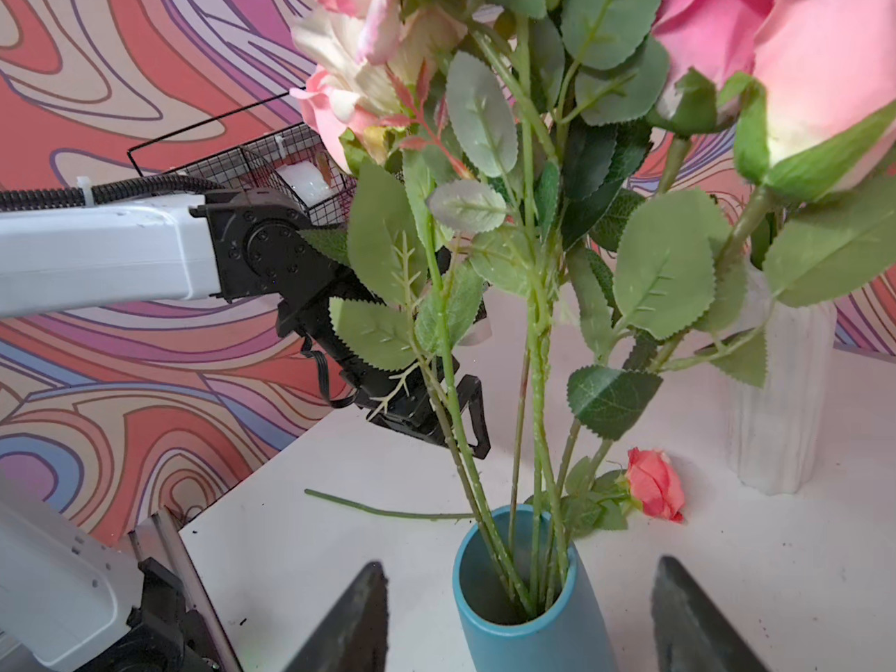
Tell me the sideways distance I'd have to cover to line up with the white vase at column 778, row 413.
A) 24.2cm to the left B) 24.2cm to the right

B

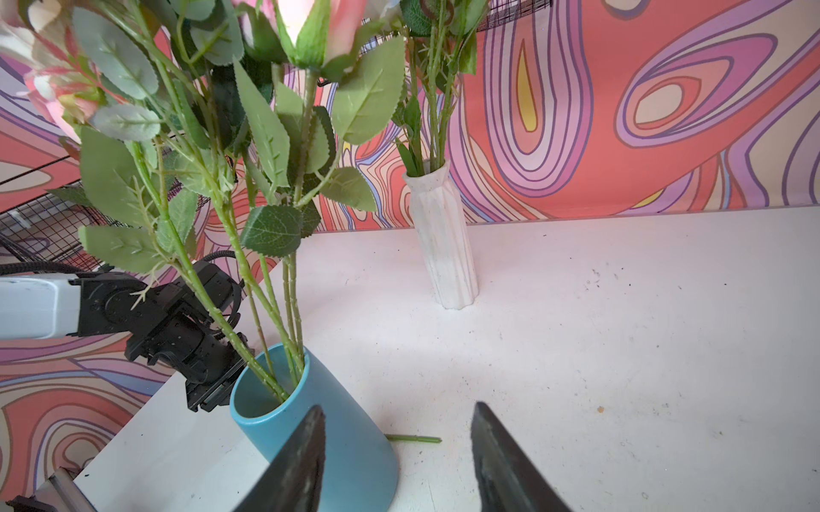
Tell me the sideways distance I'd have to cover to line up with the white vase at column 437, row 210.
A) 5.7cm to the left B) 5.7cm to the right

B

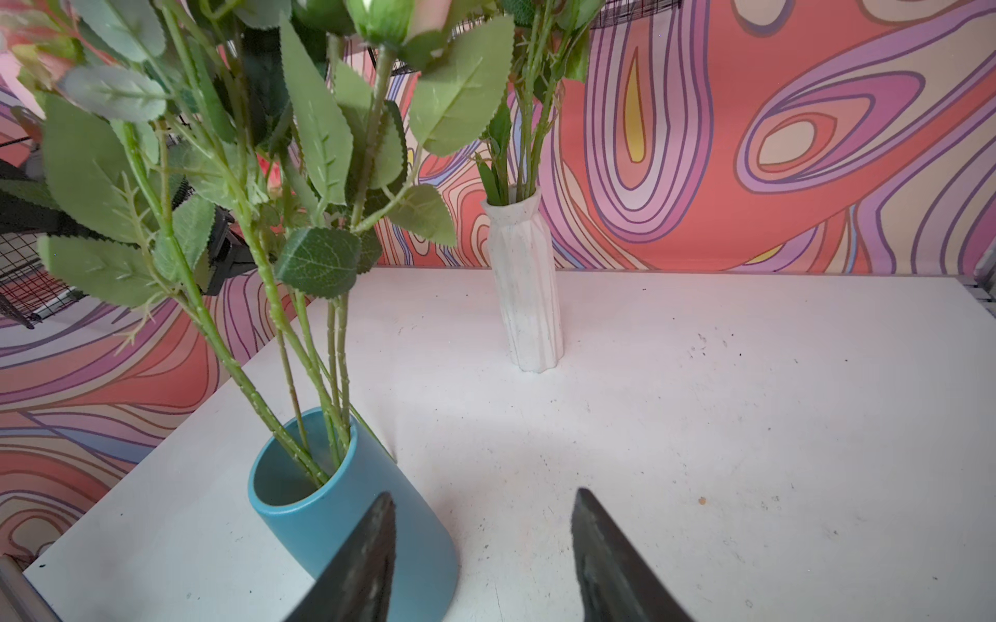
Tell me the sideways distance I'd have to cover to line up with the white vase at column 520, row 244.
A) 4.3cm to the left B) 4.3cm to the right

B

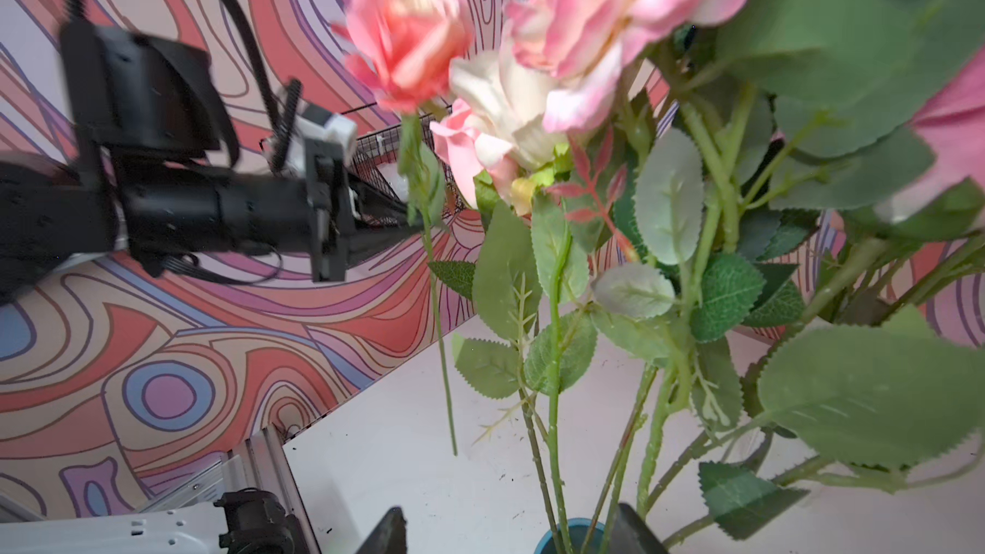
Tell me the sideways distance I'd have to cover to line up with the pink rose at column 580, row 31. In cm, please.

1.5cm to the right

